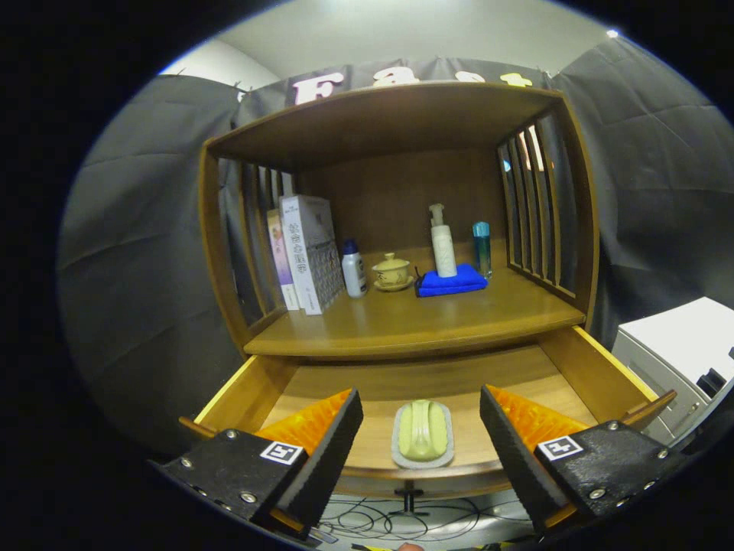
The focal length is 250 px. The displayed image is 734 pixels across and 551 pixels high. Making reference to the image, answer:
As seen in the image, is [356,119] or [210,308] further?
[210,308]

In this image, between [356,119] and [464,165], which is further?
[464,165]

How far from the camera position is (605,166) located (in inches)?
23.64

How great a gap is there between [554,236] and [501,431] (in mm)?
376

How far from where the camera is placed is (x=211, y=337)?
0.813m

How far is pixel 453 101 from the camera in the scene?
266 mm

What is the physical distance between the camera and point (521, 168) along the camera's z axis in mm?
388

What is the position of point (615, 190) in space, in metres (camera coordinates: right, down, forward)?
(0.996, -0.440, 0.585)

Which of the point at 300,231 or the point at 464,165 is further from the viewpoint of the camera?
the point at 464,165

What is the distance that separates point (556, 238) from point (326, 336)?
16.22 inches

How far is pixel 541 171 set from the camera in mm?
331

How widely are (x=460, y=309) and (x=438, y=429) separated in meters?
0.216

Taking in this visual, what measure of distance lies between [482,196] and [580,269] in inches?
14.27

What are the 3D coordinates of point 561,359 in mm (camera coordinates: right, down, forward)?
(293, 150, 279)

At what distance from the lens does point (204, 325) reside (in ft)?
2.619

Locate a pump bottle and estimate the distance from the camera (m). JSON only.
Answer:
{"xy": [443, 244], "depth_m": 0.515}

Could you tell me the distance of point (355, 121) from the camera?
335 mm

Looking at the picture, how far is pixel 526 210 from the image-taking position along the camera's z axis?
1.367 feet
